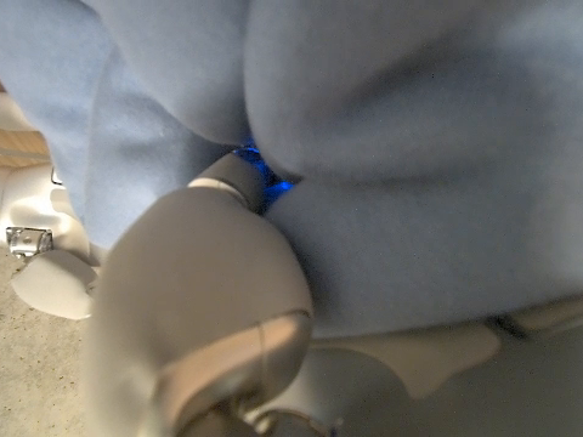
Query: which one is more distant point (x=33, y=298) or point (x=357, y=257)
Result: point (x=33, y=298)
Query: How much more depth does point (x=68, y=276) have than point (x=519, y=307) (centimetres)? No need to be exact.
Result: 20 cm
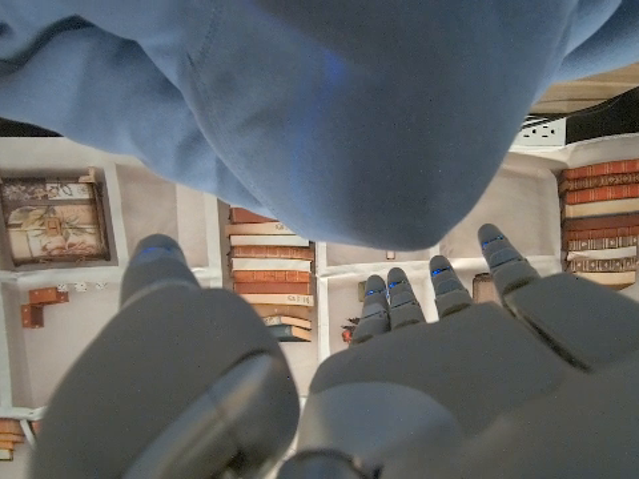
Query: which one is more distant point (x=80, y=135) or point (x=294, y=84)
Result: point (x=80, y=135)
